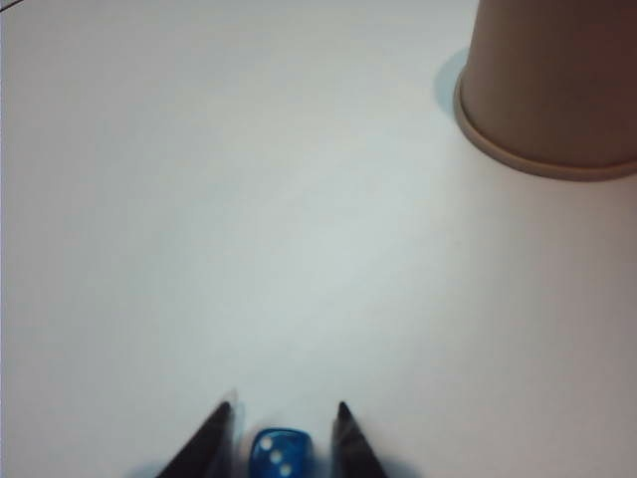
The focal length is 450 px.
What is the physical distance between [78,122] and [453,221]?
15.8cm

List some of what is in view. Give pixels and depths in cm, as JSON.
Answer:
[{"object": "blue die", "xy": [277, 455], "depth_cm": 9.7}]

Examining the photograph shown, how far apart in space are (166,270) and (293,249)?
0.130 feet

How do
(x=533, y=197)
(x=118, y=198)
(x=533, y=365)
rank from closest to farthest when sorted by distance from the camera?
(x=533, y=365) → (x=533, y=197) → (x=118, y=198)

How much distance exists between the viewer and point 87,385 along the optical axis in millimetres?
121

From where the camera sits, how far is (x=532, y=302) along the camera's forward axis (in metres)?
0.114

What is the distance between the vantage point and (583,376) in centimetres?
10.3

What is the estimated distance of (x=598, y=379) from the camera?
0.335 ft

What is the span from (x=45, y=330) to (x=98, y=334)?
0.018 meters

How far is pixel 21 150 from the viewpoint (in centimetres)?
18.4

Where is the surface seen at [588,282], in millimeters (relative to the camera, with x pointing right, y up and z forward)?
(66, -11, 115)

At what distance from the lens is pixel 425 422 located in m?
0.103

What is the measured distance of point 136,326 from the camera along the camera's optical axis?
0.424ft

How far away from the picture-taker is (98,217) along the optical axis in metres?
0.156

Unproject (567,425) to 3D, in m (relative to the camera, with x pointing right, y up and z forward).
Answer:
(0.052, -0.040, 0.098)

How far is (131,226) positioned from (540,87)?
0.131 meters

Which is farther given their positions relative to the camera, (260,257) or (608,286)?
(260,257)

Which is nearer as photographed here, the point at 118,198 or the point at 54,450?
the point at 54,450
